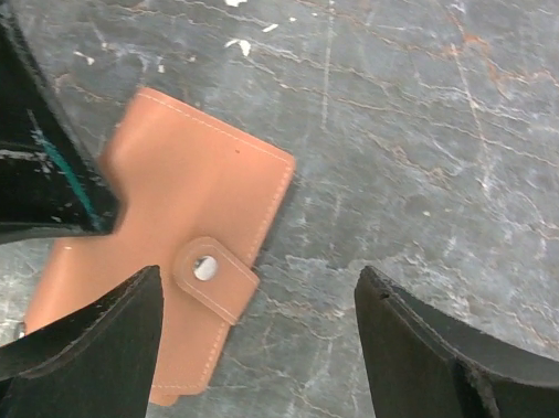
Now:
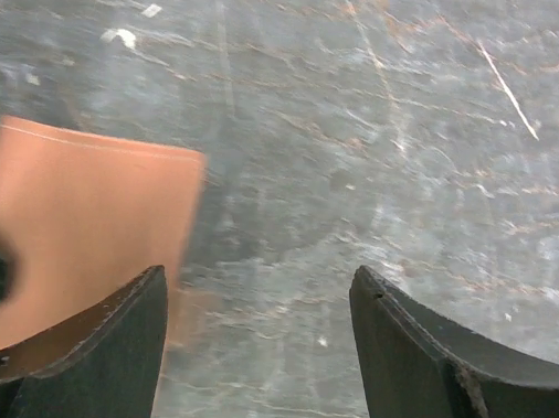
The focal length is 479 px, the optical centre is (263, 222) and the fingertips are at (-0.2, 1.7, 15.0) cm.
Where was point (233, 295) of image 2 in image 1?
[294, 288]
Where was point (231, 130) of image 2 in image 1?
[320, 139]
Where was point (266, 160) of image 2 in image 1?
[348, 172]
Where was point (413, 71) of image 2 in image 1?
[509, 116]
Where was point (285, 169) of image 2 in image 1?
[365, 183]
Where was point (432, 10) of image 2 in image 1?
[538, 63]
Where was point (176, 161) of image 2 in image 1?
[267, 155]
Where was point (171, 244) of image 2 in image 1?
[251, 226]
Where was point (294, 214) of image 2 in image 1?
[366, 227]
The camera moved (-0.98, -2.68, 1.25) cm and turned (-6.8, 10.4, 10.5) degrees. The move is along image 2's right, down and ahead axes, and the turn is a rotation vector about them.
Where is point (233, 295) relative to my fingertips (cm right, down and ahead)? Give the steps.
In image 1: (294, 288)
Lens distortion: small
Corrected for the turn = (294, 288) rotated by (6.8, -10.4, -10.5) degrees = (214, 232)
Shift in y = 232 - 295 = -63 px
Pixels from centre = 232 - 222 = 10 px
Depth = (focal length * move down - pixels from centre * move ahead) / shift = (479 * (-2.68) - 10 * 1.25) / (-63) = (-1283.72 - 12.5) / (-63) = -1296.22 / (-63) = 20.6 cm
Right of the camera = (x - centre x) * depth / focal length = (233 - 263) * 20.6 / 479 = -1.3 cm
Down from the camera = (y - centre y) * depth / focal length = (295 - 222) * 20.6 / 479 = 3.1 cm
Offset = (right, down, depth) - fingertips = (-1.3, 3.1, 20.6) - (-0.2, 1.7, 15.0) = (-1.1, 1.4, 5.6) cm
Between the fingers? no
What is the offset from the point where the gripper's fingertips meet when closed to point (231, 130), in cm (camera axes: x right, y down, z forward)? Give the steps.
In image 1: (320, 139)
Lens distortion: small
Corrected for the turn = (320, 139) rotated by (6.8, -10.4, -10.5) degrees = (212, 78)
Shift in y = 78 - 130 = -52 px
Pixels from centre = 78 - 222 = -144 px
Depth = (focal length * move down - pixels from centre * move ahead) / shift = (479 * (-2.68) - (-144) * 1.25) / (-52) = (-1283.72 - (-180)) / (-52) = -1103.72 / (-52) = 21.2 cm
Right of the camera = (x - centre x) * depth / focal length = (231 - 263) * 21.2 / 479 = -1.4 cm
Down from the camera = (y - centre y) * depth / focal length = (130 - 222) * 21.2 / 479 = -4.1 cm
Offset = (right, down, depth) - fingertips = (-1.4, -4.1, 21.2) - (-0.2, 1.7, 15.0) = (-1.2, -5.8, 6.2) cm
Between the fingers? no
